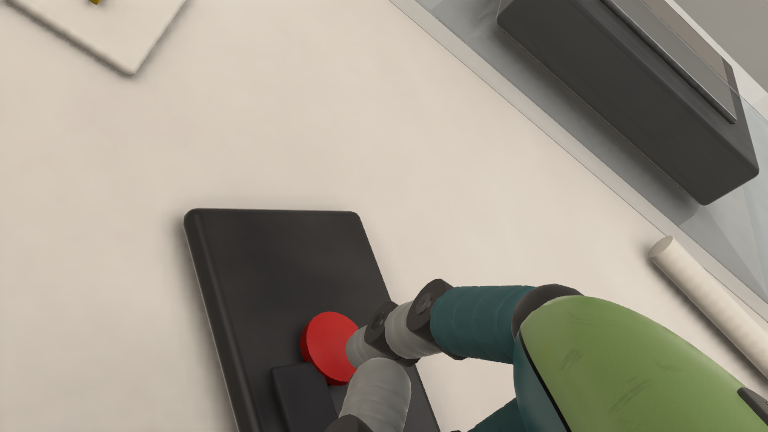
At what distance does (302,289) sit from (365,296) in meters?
0.029

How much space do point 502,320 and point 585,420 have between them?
1.81 inches

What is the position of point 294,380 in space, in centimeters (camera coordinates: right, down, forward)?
(-2.9, 5.3, 23.1)

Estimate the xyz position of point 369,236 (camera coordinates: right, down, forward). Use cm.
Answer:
(-0.6, 0.9, 30.9)

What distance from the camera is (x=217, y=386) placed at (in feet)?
0.749

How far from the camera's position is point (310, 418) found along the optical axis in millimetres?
227

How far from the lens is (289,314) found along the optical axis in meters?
0.248

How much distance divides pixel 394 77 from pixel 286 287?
174 mm

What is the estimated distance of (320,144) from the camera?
321 mm

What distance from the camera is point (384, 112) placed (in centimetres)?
36.6

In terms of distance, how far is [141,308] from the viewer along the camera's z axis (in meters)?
0.226

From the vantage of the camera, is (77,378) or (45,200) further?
(45,200)

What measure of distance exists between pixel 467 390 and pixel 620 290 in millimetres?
163

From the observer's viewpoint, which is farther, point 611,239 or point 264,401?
point 611,239

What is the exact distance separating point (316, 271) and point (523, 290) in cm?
12.8

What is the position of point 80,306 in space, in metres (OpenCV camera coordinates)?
(-0.091, 0.027, 0.214)

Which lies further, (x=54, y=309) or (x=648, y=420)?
(x=54, y=309)

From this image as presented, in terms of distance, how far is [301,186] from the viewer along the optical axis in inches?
11.80

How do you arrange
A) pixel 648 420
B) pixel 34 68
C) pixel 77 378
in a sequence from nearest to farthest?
1. pixel 648 420
2. pixel 77 378
3. pixel 34 68

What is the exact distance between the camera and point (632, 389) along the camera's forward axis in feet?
0.334

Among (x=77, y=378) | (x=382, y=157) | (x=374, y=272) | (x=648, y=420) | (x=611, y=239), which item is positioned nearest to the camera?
(x=648, y=420)

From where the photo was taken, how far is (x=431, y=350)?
0.614 feet

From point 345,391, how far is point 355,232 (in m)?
0.070
